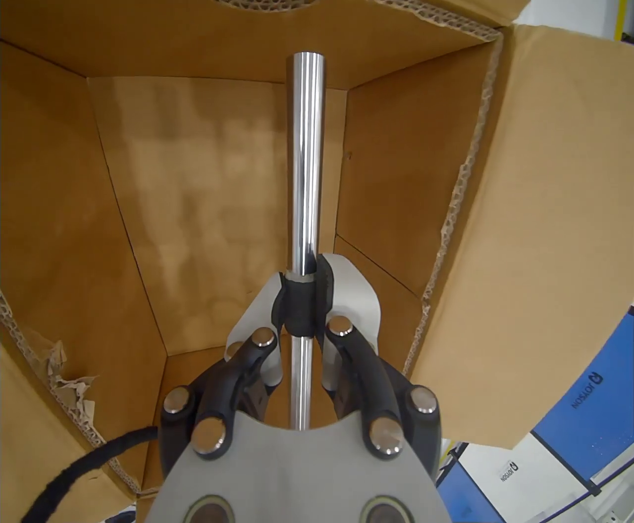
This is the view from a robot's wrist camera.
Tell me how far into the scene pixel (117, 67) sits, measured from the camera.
That's 15 cm.
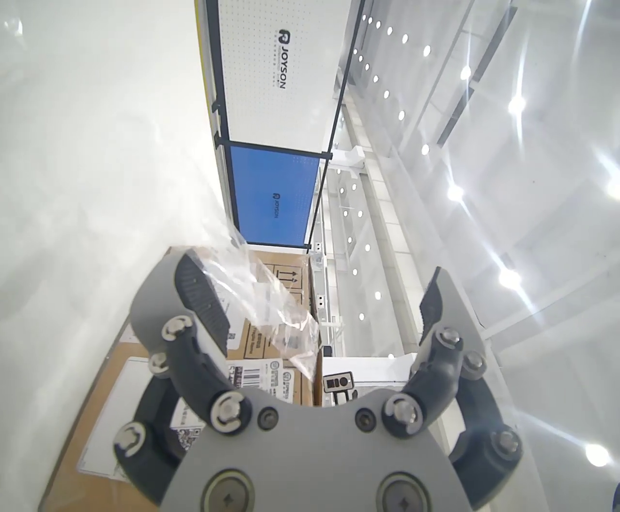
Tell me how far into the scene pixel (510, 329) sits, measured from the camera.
That's 377 cm.
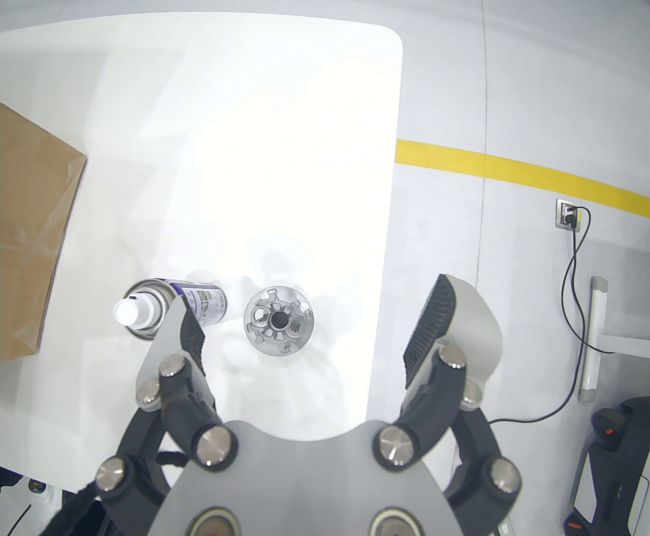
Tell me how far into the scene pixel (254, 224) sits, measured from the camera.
That's 26 cm.
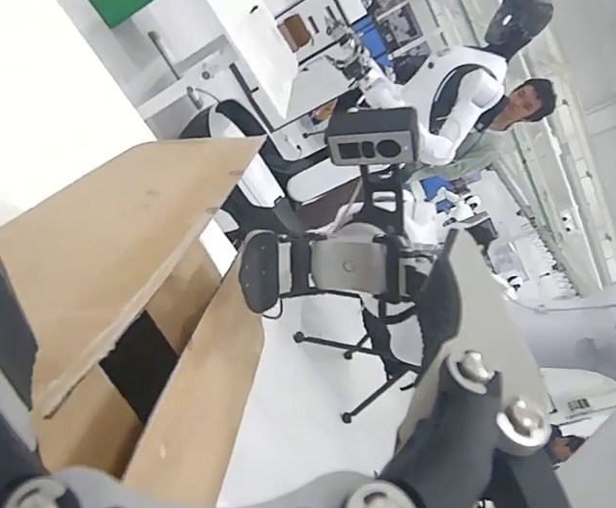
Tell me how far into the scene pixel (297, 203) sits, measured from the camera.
That's 224 cm.
